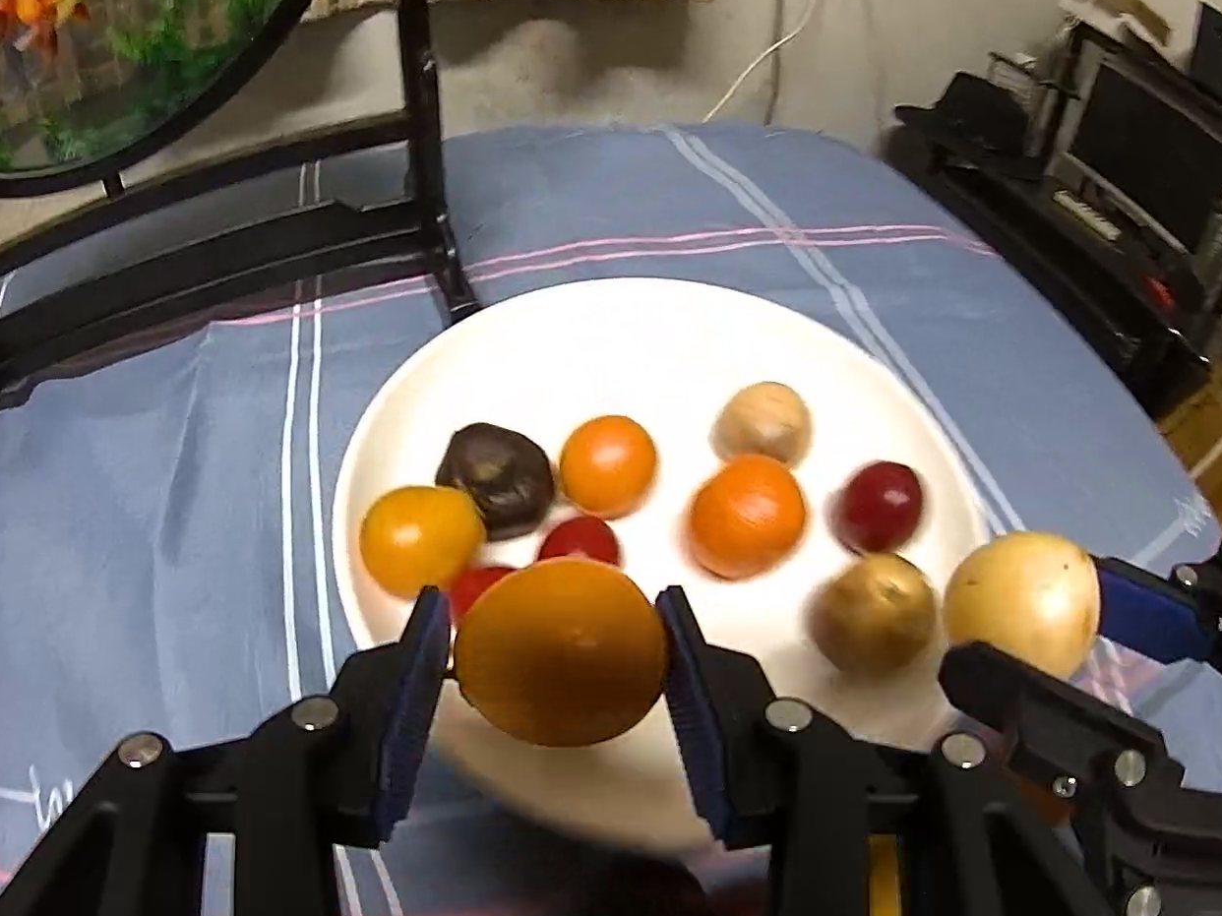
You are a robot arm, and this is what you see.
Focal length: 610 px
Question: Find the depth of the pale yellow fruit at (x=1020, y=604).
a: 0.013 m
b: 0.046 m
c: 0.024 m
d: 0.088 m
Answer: d: 0.088 m

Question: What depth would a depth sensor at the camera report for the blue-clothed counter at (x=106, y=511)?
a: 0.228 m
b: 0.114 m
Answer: a: 0.228 m

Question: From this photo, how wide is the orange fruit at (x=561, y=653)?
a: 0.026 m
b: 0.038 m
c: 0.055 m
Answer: b: 0.038 m

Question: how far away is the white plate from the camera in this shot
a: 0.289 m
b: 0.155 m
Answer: a: 0.289 m

